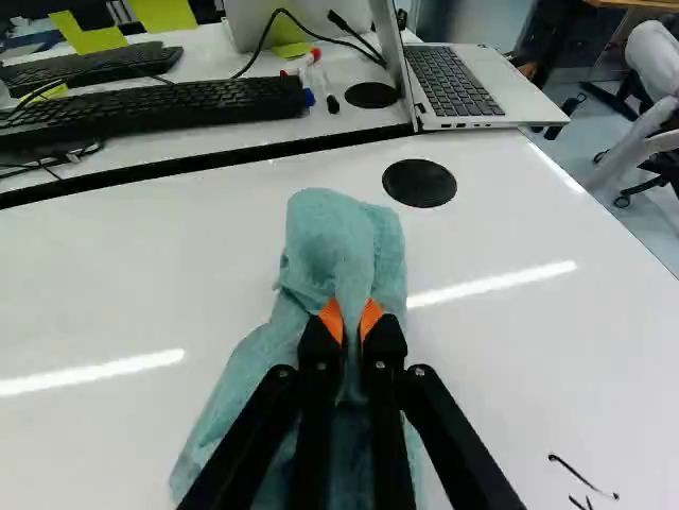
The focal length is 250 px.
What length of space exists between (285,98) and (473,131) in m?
0.280

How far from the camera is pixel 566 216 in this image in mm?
277

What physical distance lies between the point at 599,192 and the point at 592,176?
38.5 centimetres

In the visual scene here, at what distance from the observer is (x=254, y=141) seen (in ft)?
1.152

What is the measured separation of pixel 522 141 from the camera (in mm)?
355

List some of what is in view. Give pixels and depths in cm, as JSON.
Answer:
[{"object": "laptop", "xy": [510, 98], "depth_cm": 38.9}]

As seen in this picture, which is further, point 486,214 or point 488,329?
point 486,214

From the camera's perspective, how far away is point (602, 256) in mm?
247

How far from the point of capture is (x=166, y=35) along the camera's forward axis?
608 millimetres

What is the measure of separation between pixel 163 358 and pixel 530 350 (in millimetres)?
287

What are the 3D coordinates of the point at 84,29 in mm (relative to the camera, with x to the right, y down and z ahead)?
(-359, -318, 318)

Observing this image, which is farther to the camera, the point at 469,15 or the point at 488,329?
the point at 469,15

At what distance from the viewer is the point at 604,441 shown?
16.3 cm

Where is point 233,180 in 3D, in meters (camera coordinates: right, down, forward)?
(-0.143, -0.105, 0.314)

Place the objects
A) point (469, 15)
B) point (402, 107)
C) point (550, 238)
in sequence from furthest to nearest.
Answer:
1. point (469, 15)
2. point (402, 107)
3. point (550, 238)

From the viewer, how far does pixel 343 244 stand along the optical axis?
15.6 cm

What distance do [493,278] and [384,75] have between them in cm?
42.9

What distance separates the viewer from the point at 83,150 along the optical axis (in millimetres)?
330
